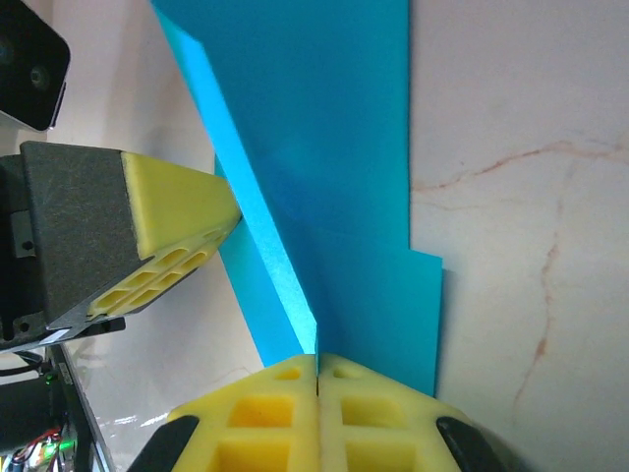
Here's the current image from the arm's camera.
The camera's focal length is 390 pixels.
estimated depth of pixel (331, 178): 0.097 m.
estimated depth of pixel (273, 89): 0.098 m.
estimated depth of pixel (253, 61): 0.097 m.
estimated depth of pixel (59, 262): 0.114 m.
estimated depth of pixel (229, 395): 0.071 m.
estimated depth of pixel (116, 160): 0.120 m.
